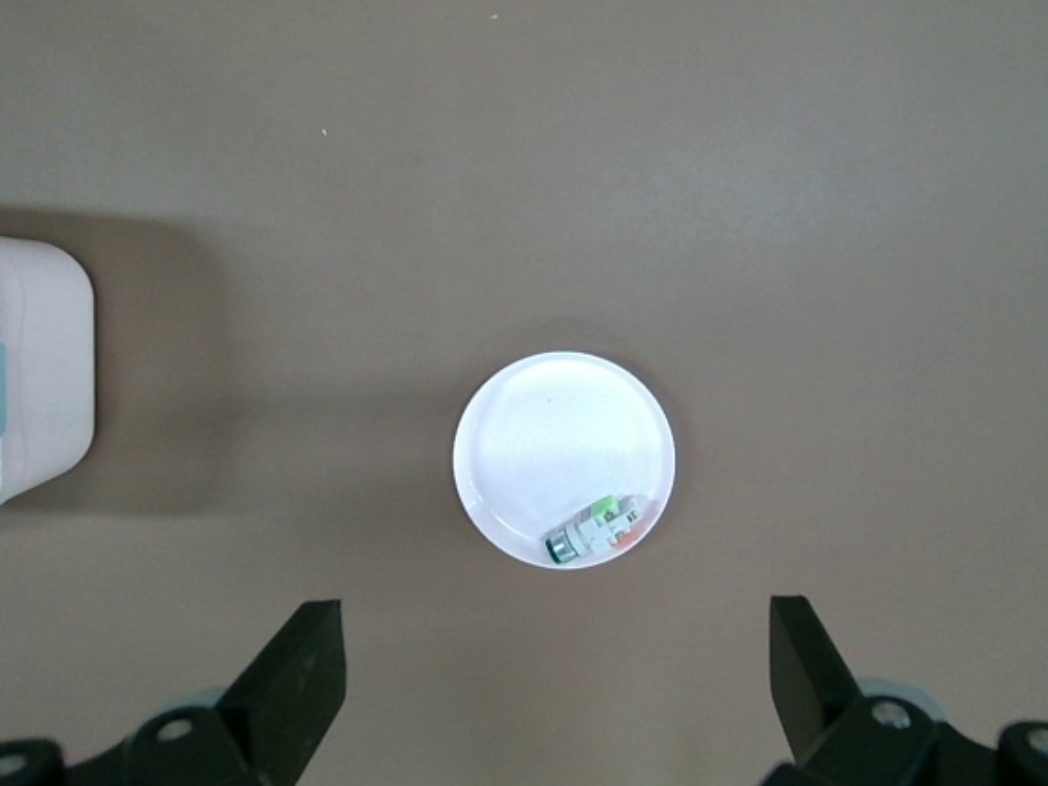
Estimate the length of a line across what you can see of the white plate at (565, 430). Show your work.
Physical size ≈ 18.3 cm
Opposite edges: (454, 460), (673, 460)
Apparent size = 673 - 454 = 219 px
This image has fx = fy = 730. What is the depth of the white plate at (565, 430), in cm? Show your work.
Depth = focal length × physical size / apparent size = 730 × 18.3 / 219 = 61.0 cm
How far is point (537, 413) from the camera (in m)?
0.610
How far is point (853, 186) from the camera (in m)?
0.591
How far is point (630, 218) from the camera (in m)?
0.596
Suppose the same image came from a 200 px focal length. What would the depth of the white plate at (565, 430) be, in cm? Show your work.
Depth = focal length × physical size / apparent size = 200 × 18.3 / 219 = 16.7 cm
